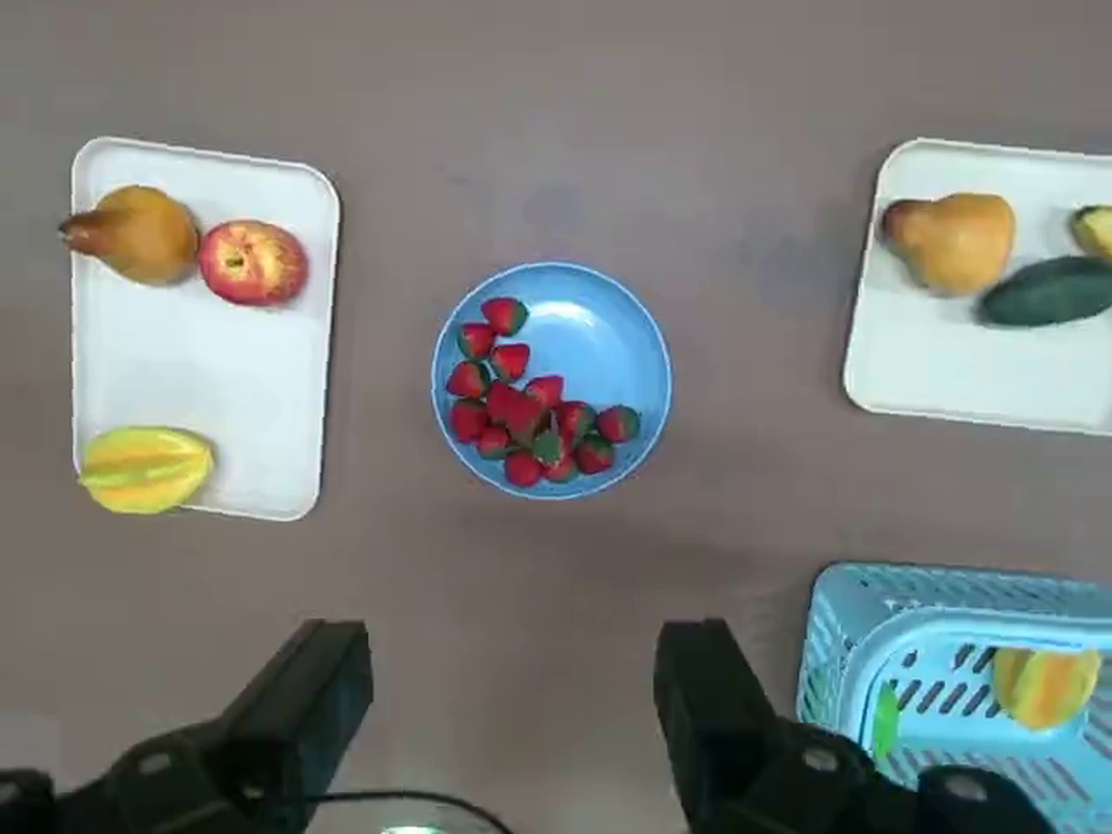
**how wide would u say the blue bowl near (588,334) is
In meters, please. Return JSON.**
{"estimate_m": 0.199}

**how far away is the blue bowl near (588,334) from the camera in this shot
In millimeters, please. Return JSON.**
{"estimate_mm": 566}

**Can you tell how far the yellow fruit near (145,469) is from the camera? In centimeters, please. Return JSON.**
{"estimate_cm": 54.5}

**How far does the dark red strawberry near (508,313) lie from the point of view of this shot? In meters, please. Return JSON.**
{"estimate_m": 0.538}

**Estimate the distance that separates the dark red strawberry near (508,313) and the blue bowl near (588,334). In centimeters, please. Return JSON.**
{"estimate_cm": 7.2}

